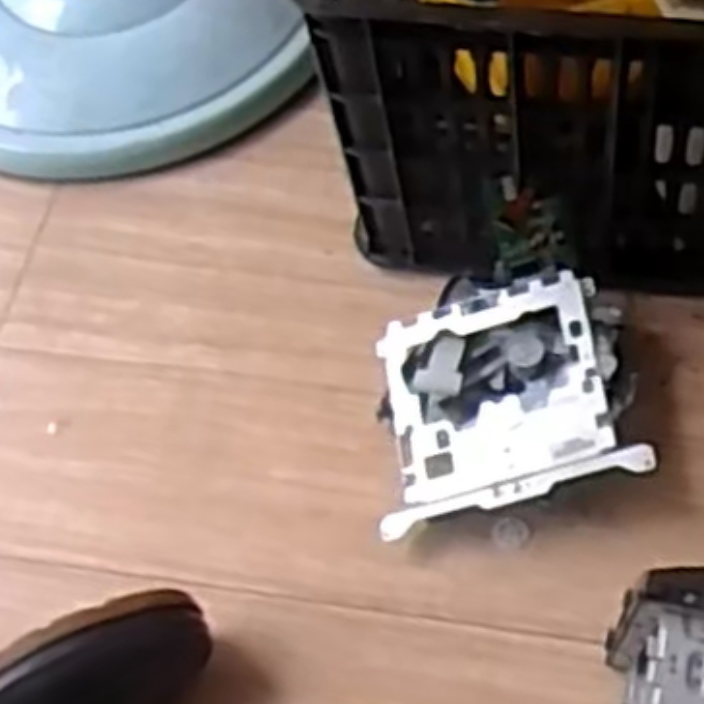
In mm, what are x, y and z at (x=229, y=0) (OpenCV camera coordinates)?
(-102, -292, 1075)

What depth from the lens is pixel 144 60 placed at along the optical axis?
41.49 inches

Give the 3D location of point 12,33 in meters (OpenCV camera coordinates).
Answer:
(-0.279, -0.265, 1.097)

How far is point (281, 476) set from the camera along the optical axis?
89.6cm

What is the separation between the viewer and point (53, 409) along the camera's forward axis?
3.062ft

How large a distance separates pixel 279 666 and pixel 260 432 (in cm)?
16.9

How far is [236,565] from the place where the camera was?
86.0 centimetres

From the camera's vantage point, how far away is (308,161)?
1.009 metres

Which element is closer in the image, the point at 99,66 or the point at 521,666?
the point at 521,666

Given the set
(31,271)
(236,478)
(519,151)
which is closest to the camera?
(519,151)

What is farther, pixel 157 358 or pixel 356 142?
pixel 157 358

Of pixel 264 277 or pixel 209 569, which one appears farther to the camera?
pixel 264 277

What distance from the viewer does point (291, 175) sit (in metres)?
1.009

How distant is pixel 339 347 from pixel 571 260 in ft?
0.600

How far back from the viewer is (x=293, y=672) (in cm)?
82.0

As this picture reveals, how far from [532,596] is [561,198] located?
255mm

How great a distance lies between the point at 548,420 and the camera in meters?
0.817

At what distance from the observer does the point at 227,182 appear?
3.343ft

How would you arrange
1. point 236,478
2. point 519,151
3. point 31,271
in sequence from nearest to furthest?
1. point 519,151
2. point 236,478
3. point 31,271

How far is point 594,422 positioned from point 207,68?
452mm

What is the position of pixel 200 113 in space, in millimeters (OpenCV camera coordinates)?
(-118, -188, 1022)

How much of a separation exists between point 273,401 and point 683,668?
408 millimetres

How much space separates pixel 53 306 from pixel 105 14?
10.26 inches
